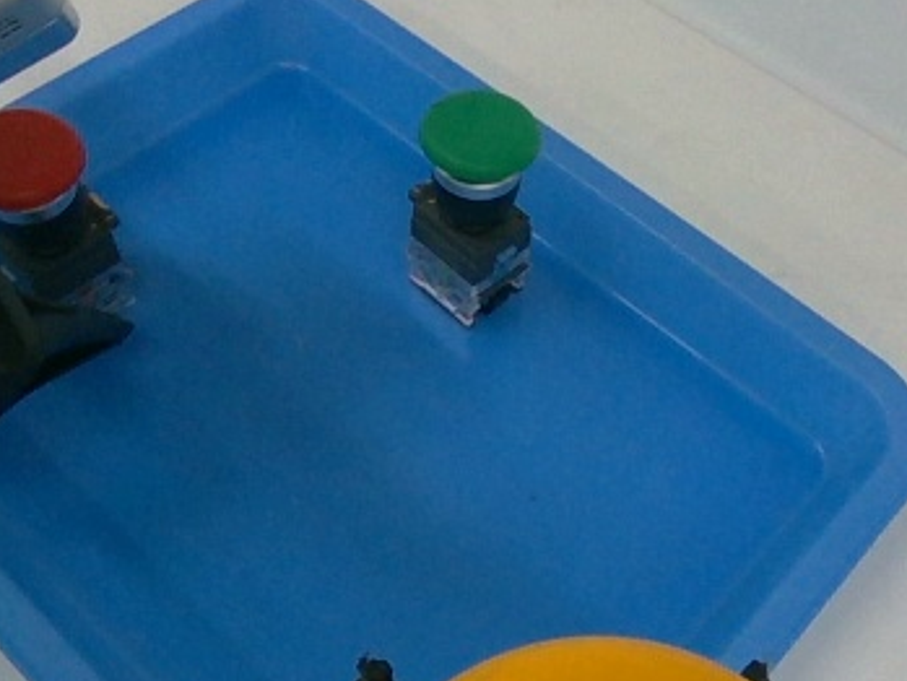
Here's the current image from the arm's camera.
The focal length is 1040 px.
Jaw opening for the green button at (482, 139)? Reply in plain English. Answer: Close to 36 millimetres.
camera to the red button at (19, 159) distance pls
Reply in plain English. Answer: Close to 302 millimetres.
